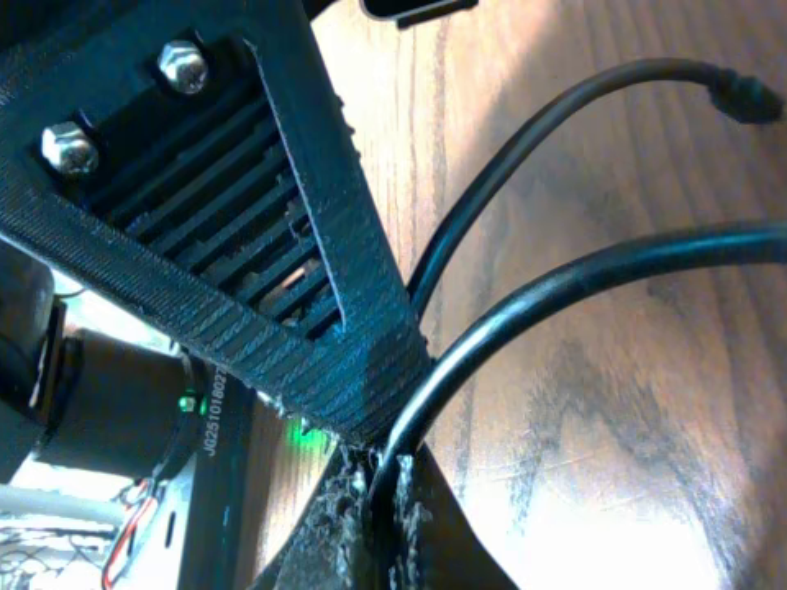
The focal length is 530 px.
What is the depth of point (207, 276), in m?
0.081
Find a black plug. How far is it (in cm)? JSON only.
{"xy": [746, 100], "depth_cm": 14.6}
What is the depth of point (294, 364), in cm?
7.6
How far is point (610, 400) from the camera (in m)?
0.143
